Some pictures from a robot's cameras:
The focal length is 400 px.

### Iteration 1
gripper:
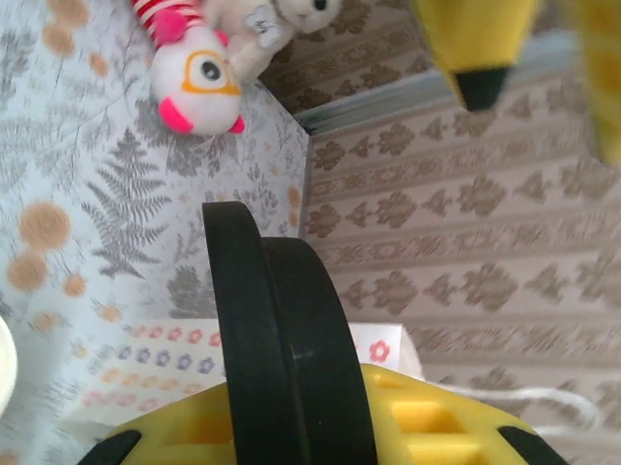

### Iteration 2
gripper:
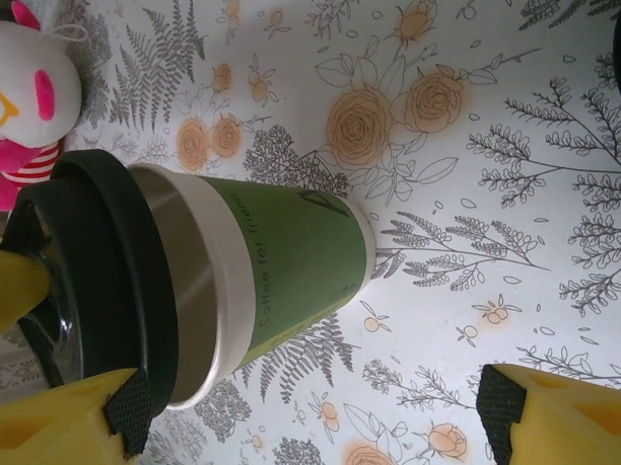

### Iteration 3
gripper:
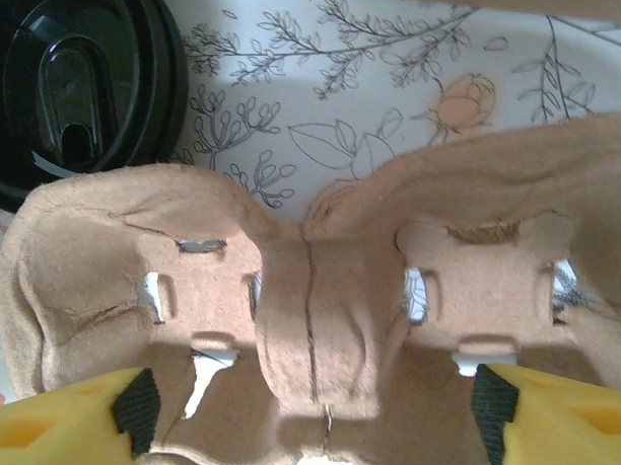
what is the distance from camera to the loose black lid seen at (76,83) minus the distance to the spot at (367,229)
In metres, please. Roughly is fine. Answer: 0.03 m.
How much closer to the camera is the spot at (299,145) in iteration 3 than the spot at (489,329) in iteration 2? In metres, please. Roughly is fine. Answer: 0.03 m.
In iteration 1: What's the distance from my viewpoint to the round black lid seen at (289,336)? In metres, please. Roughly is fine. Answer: 0.06 m.
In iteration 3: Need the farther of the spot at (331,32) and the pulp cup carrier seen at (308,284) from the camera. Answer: The spot at (331,32).
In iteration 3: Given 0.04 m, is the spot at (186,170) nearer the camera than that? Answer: Nope.
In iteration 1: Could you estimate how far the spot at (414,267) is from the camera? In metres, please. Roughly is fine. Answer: 0.61 m.
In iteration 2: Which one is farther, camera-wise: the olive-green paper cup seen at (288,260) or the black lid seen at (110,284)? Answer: The olive-green paper cup.
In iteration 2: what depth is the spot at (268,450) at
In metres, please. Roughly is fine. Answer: 0.28 m.
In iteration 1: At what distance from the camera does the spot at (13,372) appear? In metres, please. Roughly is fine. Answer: 0.21 m.
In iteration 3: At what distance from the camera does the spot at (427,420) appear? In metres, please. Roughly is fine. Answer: 0.13 m.
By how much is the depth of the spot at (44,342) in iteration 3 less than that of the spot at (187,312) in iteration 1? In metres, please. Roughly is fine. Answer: 0.33 m.
